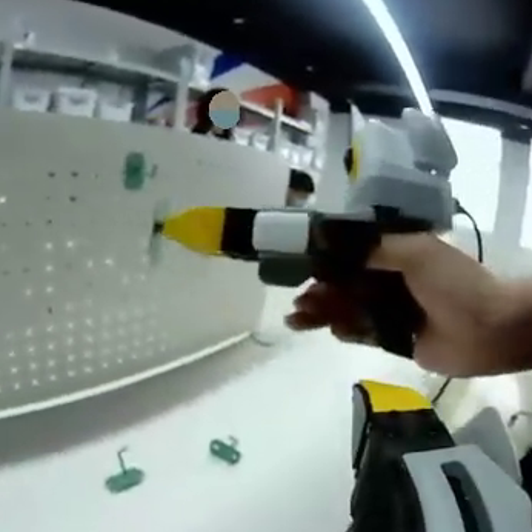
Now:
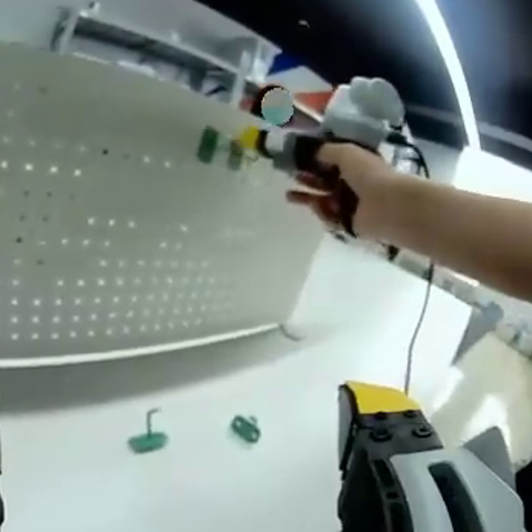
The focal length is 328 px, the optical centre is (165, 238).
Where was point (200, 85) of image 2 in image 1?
[144, 98]
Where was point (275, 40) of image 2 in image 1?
[214, 43]
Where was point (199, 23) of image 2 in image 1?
[136, 38]
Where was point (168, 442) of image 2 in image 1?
[144, 476]
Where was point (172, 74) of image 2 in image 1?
[115, 93]
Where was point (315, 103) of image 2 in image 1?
[263, 99]
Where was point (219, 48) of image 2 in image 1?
[158, 59]
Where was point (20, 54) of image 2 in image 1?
out of view
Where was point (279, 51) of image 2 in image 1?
[219, 53]
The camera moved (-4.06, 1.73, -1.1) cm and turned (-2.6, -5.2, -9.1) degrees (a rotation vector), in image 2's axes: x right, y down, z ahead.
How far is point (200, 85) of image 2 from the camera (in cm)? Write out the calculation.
Same point in image 1: (144, 98)
Lens distortion: too large to triangulate
Estimated depth ≈ 302.4 cm
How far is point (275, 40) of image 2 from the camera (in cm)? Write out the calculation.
Same point in image 1: (214, 43)
Lens distortion: too large to triangulate
Estimated depth ≈ 319.8 cm
